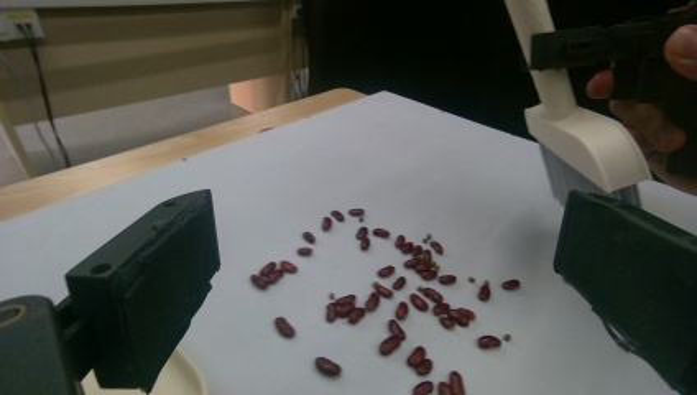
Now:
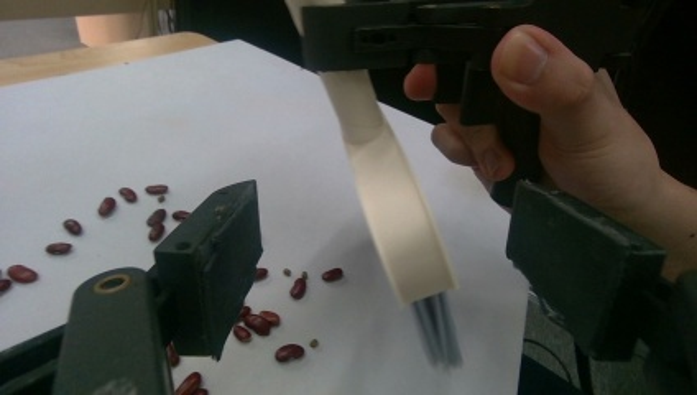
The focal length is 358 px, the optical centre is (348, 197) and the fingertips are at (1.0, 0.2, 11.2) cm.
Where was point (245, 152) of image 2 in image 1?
[415, 180]
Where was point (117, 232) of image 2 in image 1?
[338, 242]
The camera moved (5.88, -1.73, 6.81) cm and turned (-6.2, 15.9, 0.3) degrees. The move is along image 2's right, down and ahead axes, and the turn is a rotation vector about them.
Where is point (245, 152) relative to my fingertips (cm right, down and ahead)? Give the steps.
In image 1: (415, 180)
Lens distortion: small
Corrected for the turn = (415, 180) rotated by (6.2, -15.9, -0.3) degrees = (315, 141)
Shift in x = 315 - 245 = 70 px
Pixels from centre = 315 - 348 = -33 px
Depth = (focal length * move right - pixels from centre * move ahead) / shift = (358 * 5.88 - (-33) * 6.81) / 70 = (2105.04 - (-224.73)) / 70 = 2329.77 / 70 = 33.3 cm
Right of the camera = (x - centre x) * depth / focal length = (245 - 348) * 33.3 / 358 = -9.6 cm
Down from the camera = (y - centre y) * depth / focal length = (152 - 197) * 33.3 / 358 = -4.2 cm
Offset = (right, down, depth) - fingertips = (-9.6, -4.2, 33.3) - (1.0, 0.2, 11.2) = (-10.6, -4.4, 22.1) cm
Between the fingers? no
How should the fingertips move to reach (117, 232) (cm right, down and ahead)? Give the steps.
In image 1: (338, 242)
Lens distortion: small
Corrected for the turn = (338, 242) rotated by (6.2, -15.9, -0.3) degrees = (236, 204)
Shift in x = 236 - 117 = 119 px
Pixels from centre = 236 - 348 = -112 px
Depth = (focal length * move right - pixels from centre * move ahead) / shift = (358 * 5.88 - (-112) * 6.81) / 119 = (2105.04 - (-762.72)) / 119 = 2867.76 / 119 = 24.1 cm
Right of the camera ≈ -15.7 cm
Down from the camera ≈ 2.4 cm
Offset = (right, down, depth) - fingertips = (-15.7, 2.4, 24.1) - (1.0, 0.2, 11.2) = (-16.7, 2.2, 12.9) cm
Between the fingers? no
